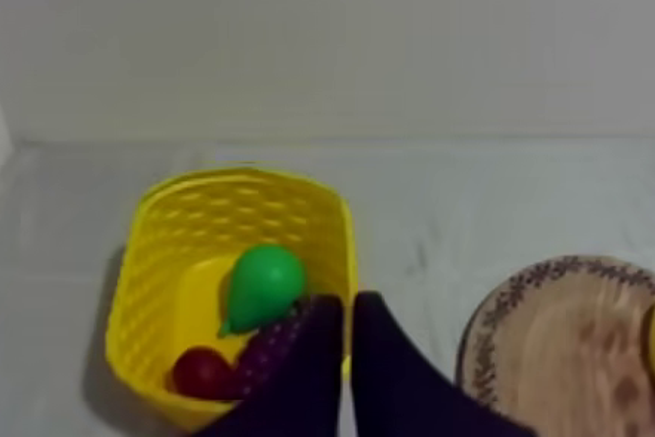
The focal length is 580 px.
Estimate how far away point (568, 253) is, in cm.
62.8
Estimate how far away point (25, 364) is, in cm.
47.4
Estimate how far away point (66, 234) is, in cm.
59.7
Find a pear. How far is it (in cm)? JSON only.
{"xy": [263, 283], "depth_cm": 50.2}
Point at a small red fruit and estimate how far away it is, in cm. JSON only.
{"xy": [201, 370], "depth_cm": 42.5}
